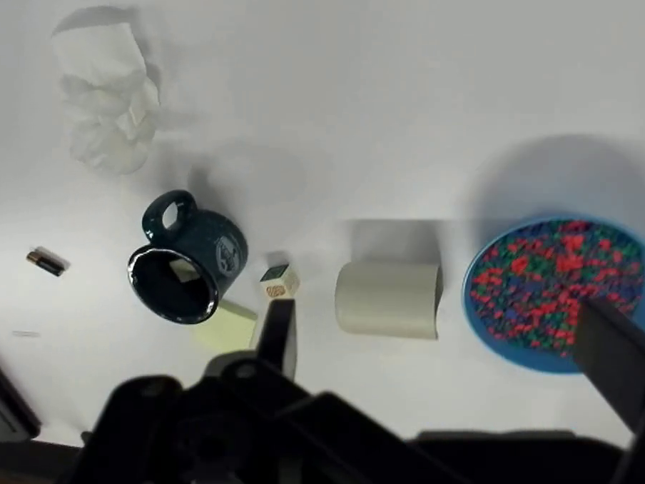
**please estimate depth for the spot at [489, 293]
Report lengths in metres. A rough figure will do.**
Roughly 0.50 metres.

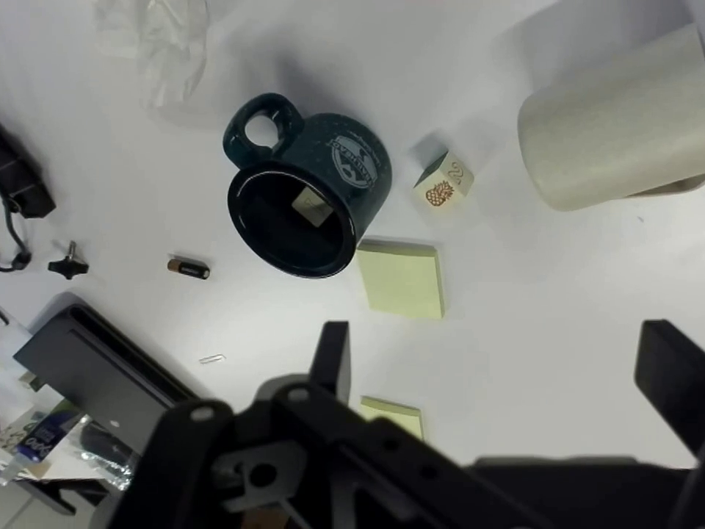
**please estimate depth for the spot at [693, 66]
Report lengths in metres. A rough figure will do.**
Roughly 0.25 metres.

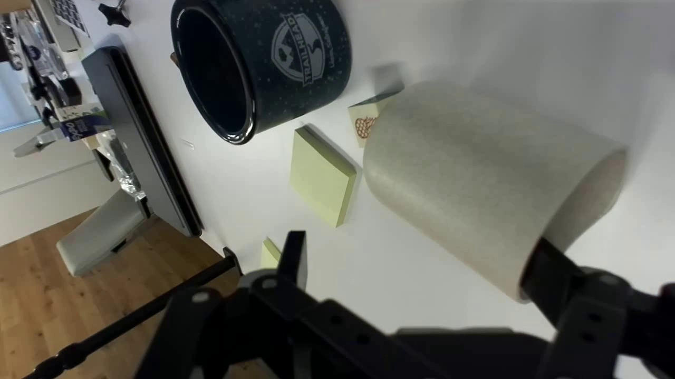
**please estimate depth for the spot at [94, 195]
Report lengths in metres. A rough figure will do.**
Roughly 3.71 metres.

